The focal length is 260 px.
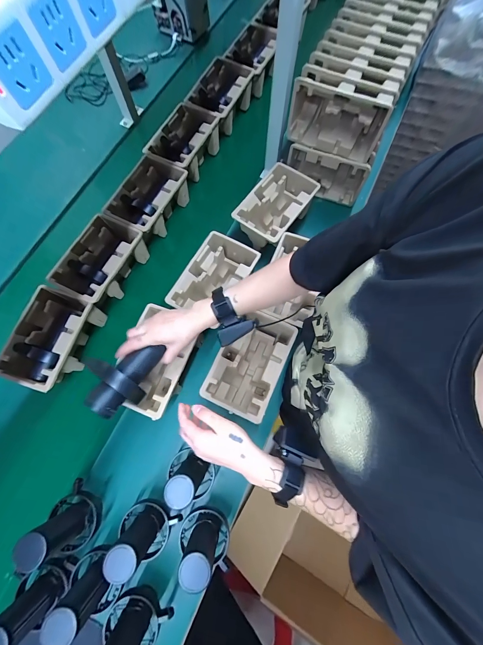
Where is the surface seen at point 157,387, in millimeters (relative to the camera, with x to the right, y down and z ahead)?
(-206, 158, 629)

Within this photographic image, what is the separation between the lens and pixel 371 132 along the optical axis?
2.152ft

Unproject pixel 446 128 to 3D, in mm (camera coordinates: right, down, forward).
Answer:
(757, -716, 954)

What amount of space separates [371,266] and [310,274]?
5.54 inches

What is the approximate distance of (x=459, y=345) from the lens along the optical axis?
6.69 inches

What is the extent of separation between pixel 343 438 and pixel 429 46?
1241 mm

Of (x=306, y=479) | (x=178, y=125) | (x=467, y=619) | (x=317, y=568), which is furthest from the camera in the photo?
(x=317, y=568)

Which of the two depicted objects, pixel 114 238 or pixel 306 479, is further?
pixel 114 238

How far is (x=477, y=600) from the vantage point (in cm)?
16.2

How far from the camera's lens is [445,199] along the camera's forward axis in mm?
207

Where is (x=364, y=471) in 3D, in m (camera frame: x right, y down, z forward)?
(0.113, 0.136, 0.236)

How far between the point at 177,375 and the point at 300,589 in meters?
1.109

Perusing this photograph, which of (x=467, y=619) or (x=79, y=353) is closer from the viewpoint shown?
(x=467, y=619)

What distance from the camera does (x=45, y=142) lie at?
91.9 cm

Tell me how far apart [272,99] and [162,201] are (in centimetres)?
37.6

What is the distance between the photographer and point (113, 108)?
893 mm

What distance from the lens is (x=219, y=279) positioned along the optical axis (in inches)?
28.33

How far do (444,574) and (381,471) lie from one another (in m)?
0.067

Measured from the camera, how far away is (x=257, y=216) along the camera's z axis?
71.3 cm

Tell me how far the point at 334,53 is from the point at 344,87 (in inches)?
5.06

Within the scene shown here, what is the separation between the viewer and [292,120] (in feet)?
2.318

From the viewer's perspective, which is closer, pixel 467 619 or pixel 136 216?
pixel 467 619

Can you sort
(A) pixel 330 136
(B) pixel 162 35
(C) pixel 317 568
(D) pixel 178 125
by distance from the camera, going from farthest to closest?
(C) pixel 317 568 → (B) pixel 162 35 → (D) pixel 178 125 → (A) pixel 330 136
